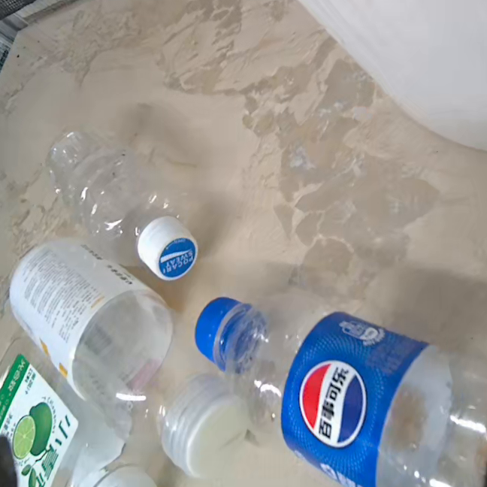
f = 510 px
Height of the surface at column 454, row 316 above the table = 0 mm
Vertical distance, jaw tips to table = 143 mm
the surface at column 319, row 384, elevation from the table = 59 mm
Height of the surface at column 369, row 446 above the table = 57 mm
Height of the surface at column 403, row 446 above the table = 53 mm
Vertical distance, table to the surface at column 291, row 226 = 0 mm
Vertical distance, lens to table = 230 mm
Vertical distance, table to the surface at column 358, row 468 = 54 mm
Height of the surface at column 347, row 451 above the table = 56 mm
